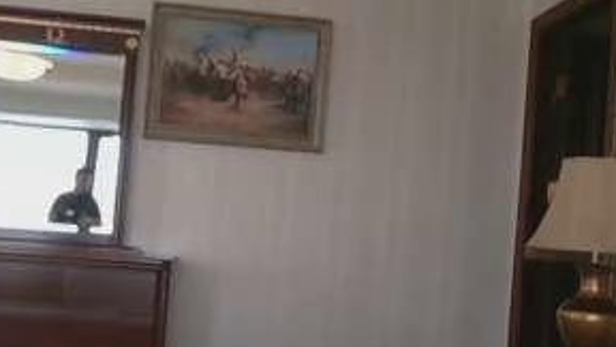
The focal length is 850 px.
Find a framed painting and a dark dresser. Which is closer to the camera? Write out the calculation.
Framed painting: pixel (236, 80), depth ≈ 374.4 cm
Dark dresser: pixel (7, 324), depth ≈ 314.3 cm
Compare the depths: 314.3 < 374.4
Closer: dark dresser
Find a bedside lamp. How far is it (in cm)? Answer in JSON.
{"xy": [593, 255], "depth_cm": 257.3}
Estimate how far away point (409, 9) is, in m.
3.873
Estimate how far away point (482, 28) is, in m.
3.924
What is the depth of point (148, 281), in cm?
322.4
